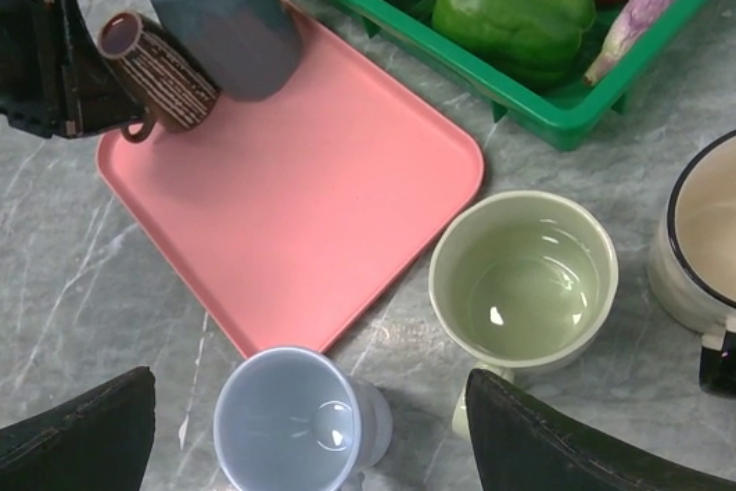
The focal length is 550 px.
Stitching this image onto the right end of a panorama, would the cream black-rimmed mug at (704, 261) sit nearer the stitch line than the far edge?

No

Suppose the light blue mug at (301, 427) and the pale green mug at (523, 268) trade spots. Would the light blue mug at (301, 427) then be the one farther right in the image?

Yes

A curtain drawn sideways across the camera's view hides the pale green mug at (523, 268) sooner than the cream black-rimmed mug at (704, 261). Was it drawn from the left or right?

Left

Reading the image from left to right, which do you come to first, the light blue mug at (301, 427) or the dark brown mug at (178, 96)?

The dark brown mug

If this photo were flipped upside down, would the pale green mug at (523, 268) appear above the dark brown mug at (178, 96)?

Yes

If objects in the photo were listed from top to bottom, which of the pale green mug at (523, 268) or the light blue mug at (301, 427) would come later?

The light blue mug

